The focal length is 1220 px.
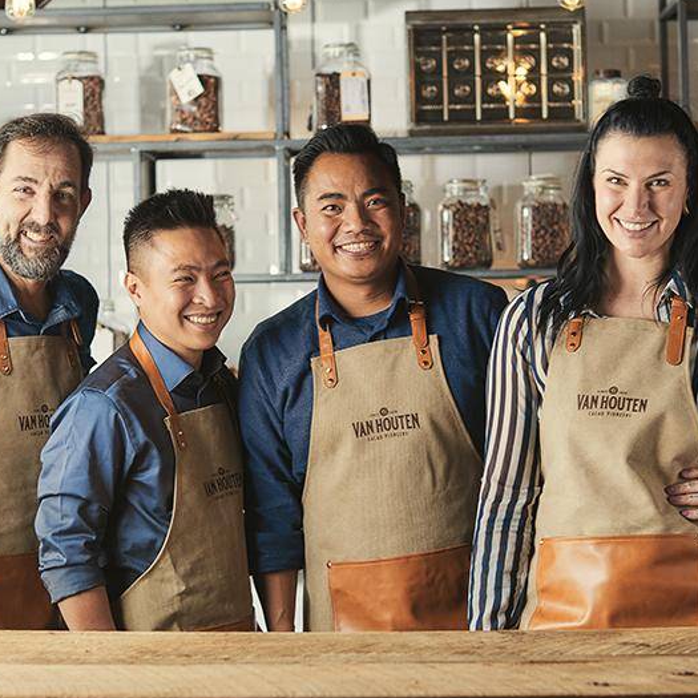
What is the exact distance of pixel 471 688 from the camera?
100 centimetres

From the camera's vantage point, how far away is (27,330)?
87.5 inches

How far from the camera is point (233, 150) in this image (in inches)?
161

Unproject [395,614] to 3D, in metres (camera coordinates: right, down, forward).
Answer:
(0.08, 0.48, 2.18)

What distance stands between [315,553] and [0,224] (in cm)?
83

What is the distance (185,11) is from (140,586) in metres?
2.56

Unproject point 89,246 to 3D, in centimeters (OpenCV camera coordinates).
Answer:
(-92, -36, 434)

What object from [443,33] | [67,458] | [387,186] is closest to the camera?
[67,458]

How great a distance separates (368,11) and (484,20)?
1.77 ft

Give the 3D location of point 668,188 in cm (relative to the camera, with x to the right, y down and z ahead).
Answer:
(51, -26, 199)

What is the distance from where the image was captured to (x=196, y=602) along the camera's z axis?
2034 mm

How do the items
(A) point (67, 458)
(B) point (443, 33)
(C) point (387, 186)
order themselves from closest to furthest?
1. (A) point (67, 458)
2. (C) point (387, 186)
3. (B) point (443, 33)

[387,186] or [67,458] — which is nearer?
[67,458]

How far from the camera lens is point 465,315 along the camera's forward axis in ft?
7.58

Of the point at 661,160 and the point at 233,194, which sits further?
the point at 233,194

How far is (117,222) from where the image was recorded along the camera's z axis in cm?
434

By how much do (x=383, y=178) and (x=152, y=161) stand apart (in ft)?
6.37

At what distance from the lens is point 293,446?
89.6 inches

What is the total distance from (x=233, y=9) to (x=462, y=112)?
836 millimetres

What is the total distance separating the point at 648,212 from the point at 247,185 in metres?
2.53

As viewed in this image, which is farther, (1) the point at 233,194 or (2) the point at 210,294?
(1) the point at 233,194

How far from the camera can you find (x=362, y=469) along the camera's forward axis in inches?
88.3

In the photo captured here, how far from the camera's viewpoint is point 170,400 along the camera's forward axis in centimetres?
209
